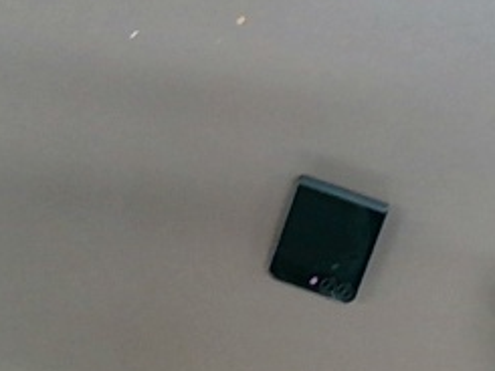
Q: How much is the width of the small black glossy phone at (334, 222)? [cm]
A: Approx. 6.9cm.
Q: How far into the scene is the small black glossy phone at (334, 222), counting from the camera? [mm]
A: Approx. 595mm.
